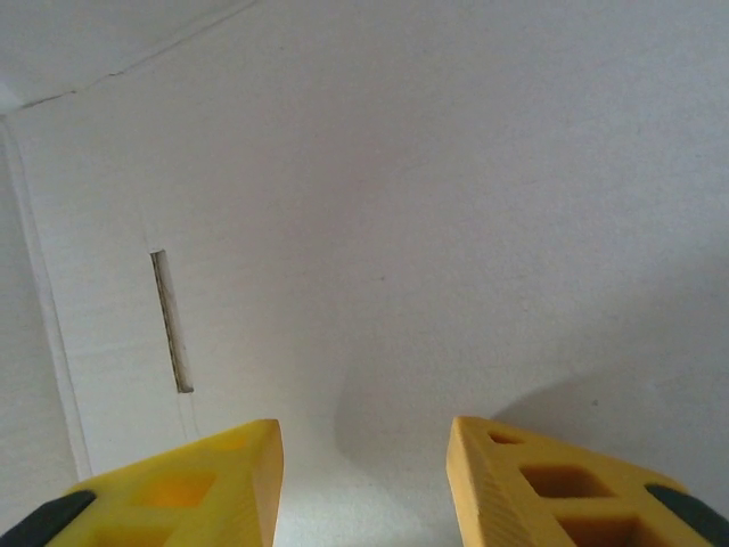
**Is pixel x=174, y=32 at a shallower depth than the paper box at x=432, y=228?**
no

**How far from the camera would you say pixel x=191, y=304 is in inches? A rough figure will do. Just the number.**
5

**camera to pixel x=623, y=148 distance pls
(in inches) A rough figure will do. Just the number.**
3

**What's the depth of pixel x=220, y=481 in this frame in inches? A rough figure will do. Just the number.**
3

**What's the distance from my viewpoint to pixel x=41, y=72 in inches? A rough figure will do. Just the number.**
5

**Judging from the image, how far is pixel x=177, y=375 from the paper box at x=432, y=228 in inches? A rough figure will do. Just the number.**
3

